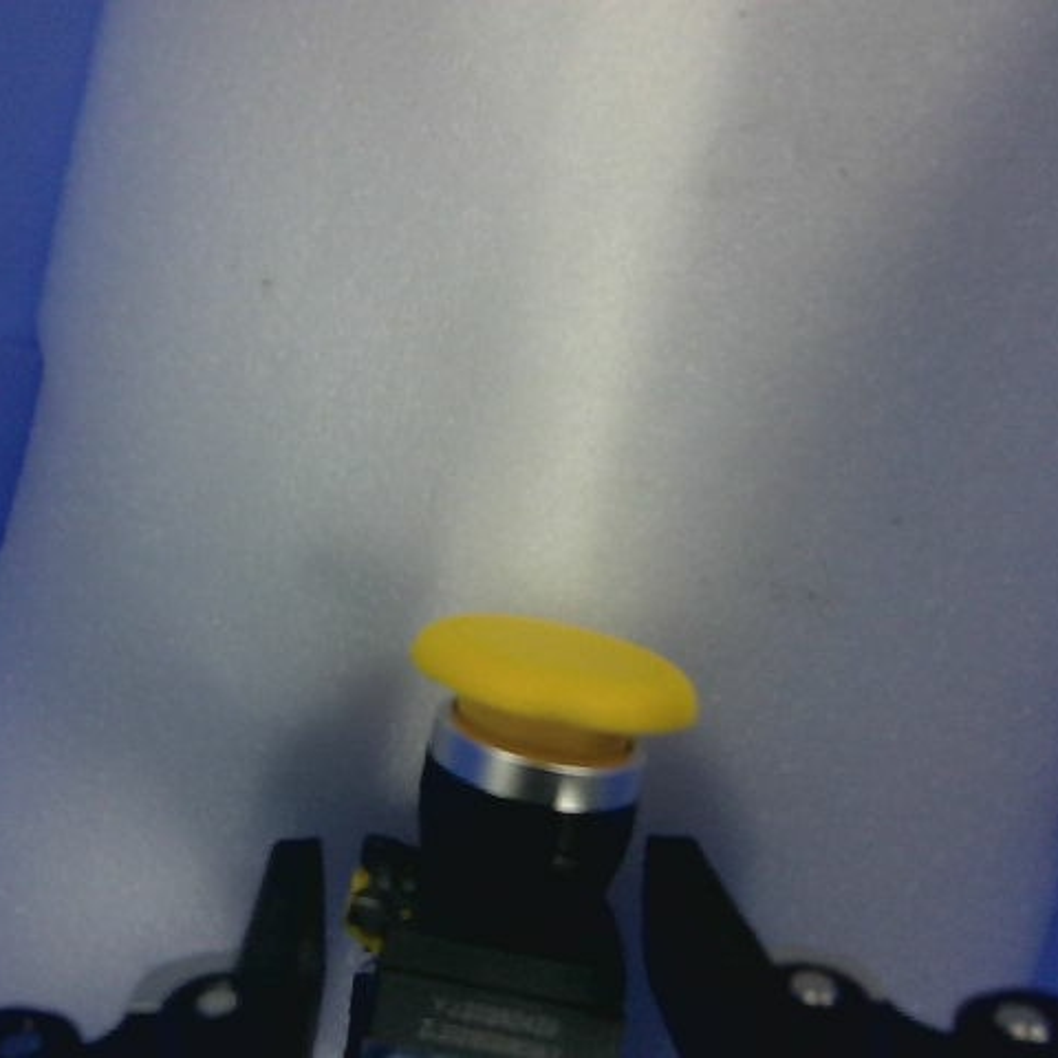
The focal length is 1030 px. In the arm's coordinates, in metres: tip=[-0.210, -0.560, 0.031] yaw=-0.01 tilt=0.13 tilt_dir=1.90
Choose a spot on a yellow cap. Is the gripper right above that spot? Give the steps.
Yellow cap: pixel (552, 693)
Going straight down, the gripper lands at: (483, 898)
Gap right in the image ≈ 0.010 m
Gap up in the image ≈ 0.034 m
Image right, in the arm's axes = (cos(yaw), sin(yaw)) = (cos(-0.01), sin(-0.01)) = (1.000, -0.010)
Image up, in the arm's axes = (-sin(yaw), cos(yaw)) = (0.010, 1.000)
Move = gap right * image right + gap up * image up = 0.010 * (1.000, -0.010) + 0.034 * (0.010, 1.000) = (0.010, 0.034) m
Target = tip + move = (-0.210, -0.560) + (0.010, 0.034) = (-0.200, -0.526) m
Length of the move = sqrt(0.010^2 + 0.034^2) = 0.035 m
Lined up (within 0.02 m)? 0.035 >= 0.02, so no
